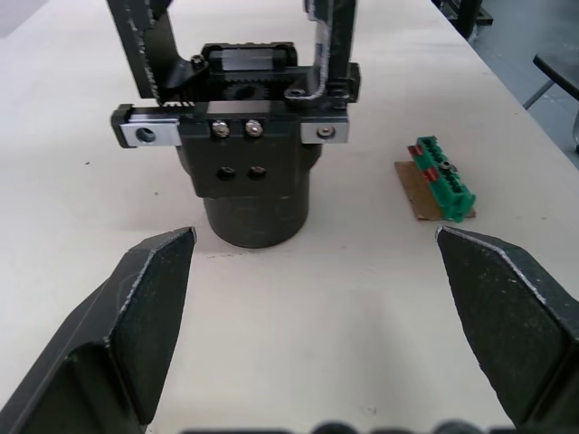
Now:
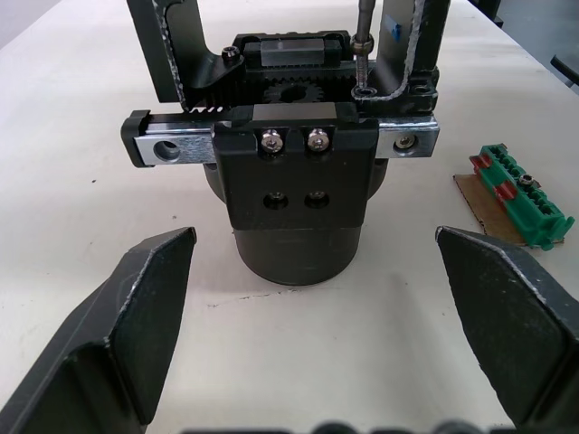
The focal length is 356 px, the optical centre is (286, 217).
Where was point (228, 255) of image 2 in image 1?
[200, 224]
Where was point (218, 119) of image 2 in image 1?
[183, 112]
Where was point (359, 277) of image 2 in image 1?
[305, 241]
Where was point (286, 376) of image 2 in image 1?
[240, 314]
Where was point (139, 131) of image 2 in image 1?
[124, 120]
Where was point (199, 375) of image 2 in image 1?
hidden
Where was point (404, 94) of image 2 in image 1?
[323, 95]
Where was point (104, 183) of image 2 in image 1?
[96, 164]
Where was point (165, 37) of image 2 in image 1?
[142, 51]
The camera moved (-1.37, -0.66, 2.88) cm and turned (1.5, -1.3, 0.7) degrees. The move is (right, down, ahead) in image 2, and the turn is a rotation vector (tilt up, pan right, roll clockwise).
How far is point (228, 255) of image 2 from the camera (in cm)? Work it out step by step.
In image 1: (200, 224)
Lens distortion: small
Without the rotation = (200, 224) rotated by (-1.5, 1.3, -0.7) degrees = (209, 234)
Disparity in y = 234 - 255 = -21 px
Pixels from centre = 234 - 217 = 17 px
Depth = (focal length * move down - pixels from centre * move ahead) / disparity = (356 * (-0.66) - 17 * 2.88) / (-21) = (-234.96 - 48.96) / (-21) = -283.92 / (-21) = 13.5 cm
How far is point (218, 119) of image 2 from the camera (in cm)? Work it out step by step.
In image 1: (183, 112)
Lens distortion: small
Without the rotation = (183, 112) rotated by (-1.5, 1.3, -0.7) degrees = (191, 124)
Disparity in x = 191 - 218 = -27 px
Pixels from centre = 191 - 286 = -95 px
Depth = (focal length * move right - pixels from centre * move ahead) / disparity = (356 * (-1.37) - (-95) * 2.88) / (-27) = (-487.72 - (-273.6)) / (-27) = -214.12 / (-27) = 7.9 cm
